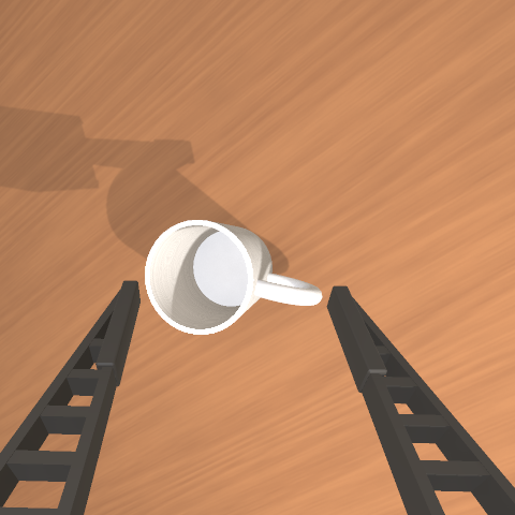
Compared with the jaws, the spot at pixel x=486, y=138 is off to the right.
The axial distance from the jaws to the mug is eleven centimetres.
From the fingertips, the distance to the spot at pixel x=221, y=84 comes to twenty centimetres.
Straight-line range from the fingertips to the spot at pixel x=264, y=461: twenty centimetres.
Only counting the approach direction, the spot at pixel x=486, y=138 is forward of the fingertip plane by twelve centimetres.
